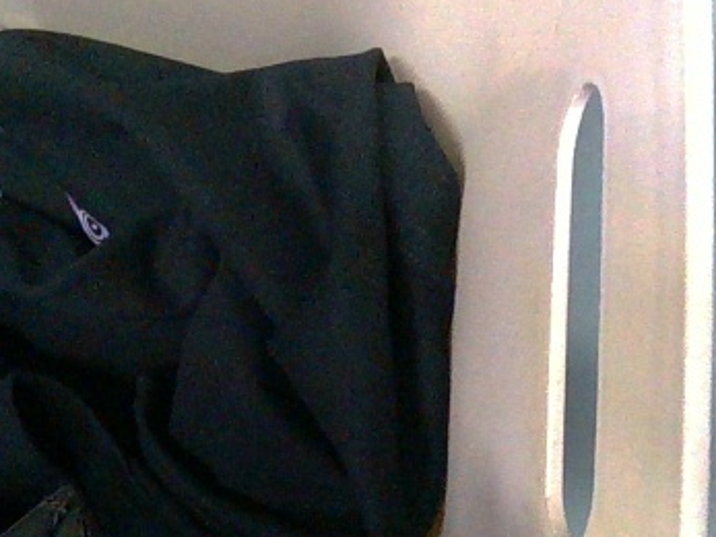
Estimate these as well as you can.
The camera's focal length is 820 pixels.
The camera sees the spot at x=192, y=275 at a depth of 27.8 cm.
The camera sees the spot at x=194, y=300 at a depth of 27.7 cm.
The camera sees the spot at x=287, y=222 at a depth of 26.1 cm.
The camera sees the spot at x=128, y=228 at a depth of 28.1 cm.
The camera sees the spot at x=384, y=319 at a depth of 24.5 cm.
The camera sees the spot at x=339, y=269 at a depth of 24.8 cm.
